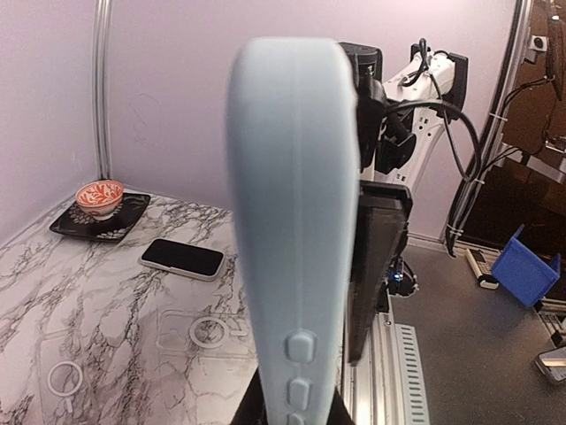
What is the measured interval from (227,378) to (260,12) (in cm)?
69.7

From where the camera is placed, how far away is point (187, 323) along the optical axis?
40.9 centimetres

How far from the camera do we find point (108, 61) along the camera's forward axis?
650 mm

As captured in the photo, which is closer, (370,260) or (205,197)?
(370,260)

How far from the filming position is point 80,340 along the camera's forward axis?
333 mm

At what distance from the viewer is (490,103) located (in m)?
0.552

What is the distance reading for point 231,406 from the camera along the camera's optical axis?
310 mm

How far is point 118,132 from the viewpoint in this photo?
74.8 cm

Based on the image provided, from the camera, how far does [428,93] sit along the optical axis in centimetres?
32.7

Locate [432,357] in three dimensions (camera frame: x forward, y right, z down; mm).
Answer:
(411, 234, 224)

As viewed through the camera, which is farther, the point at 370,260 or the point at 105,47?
the point at 105,47

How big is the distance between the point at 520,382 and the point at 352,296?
49.7 cm

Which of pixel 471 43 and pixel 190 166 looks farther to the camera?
pixel 190 166

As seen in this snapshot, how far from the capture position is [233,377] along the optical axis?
0.347m

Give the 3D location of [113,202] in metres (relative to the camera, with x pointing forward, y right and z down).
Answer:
(0.548, -0.363, -0.034)

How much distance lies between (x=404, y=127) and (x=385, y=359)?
0.331 meters

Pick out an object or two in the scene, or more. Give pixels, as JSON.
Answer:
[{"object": "ring", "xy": [207, 331]}]

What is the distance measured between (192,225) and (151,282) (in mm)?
194
